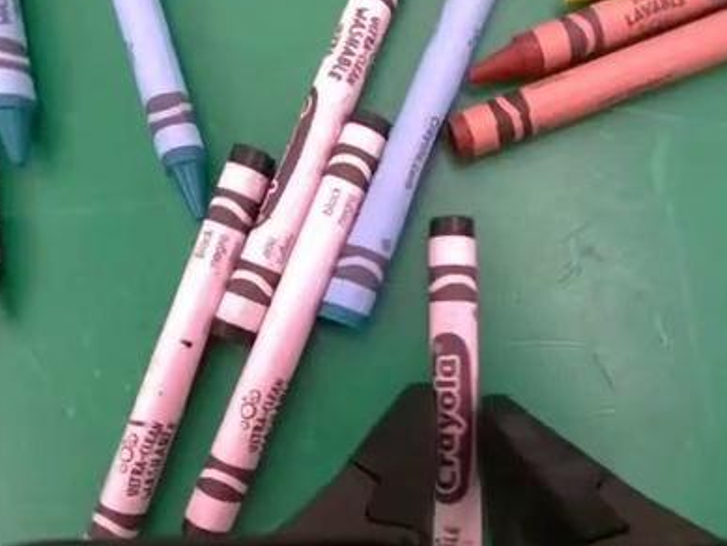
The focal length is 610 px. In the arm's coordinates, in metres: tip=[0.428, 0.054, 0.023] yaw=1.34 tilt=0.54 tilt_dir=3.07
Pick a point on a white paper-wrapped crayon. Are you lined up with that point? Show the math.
White paper-wrapped crayon: pixel (453, 380)
Spot straight below the gripper: (466, 418)
Error right in the image ≈ -0.002 m
Error up in the image ≈ 0.007 m
Image right, in the arm's axes = (cos(yaw), sin(yaw)) = (cos(1.34), sin(1.34)) = (0.229, 0.973)
Image up, in the arm's axes = (-sin(yaw), cos(yaw)) = (-0.973, 0.229)
Move = error right · image right + error up · image up = -0.002 · (0.229, 0.973) + 0.007 · (-0.973, 0.229) = (-0.007, 0.000) m
Goal = tip + move = (0.428, 0.054) + (-0.007, 0.000) = (0.421, 0.054) m
Length of the move = √((-0.007)² + 0.000²) = 0.007 m
Lined up (within 0.02 m)? 0.007 < 0.02, so yes
